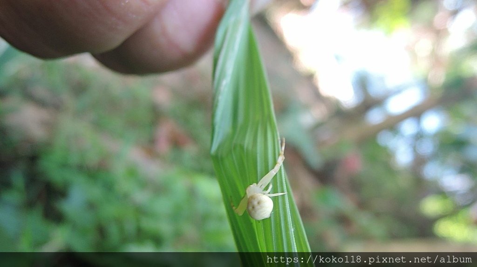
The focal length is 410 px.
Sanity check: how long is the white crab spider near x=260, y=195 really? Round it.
1 cm
